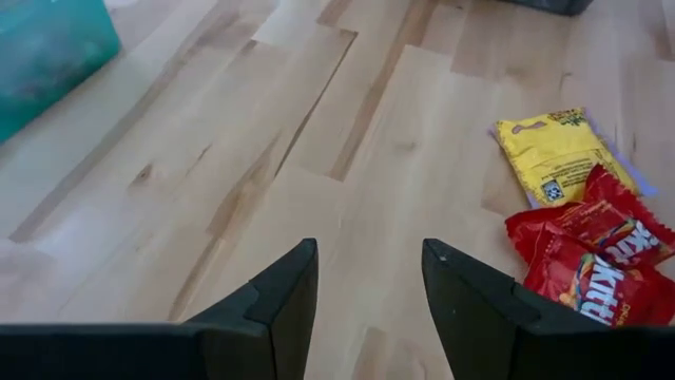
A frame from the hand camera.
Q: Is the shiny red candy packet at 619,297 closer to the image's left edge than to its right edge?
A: no
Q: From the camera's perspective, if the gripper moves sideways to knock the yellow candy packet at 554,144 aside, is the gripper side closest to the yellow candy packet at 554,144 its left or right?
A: right
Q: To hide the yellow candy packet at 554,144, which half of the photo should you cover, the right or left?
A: right
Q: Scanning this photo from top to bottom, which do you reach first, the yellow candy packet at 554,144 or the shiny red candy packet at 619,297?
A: the yellow candy packet
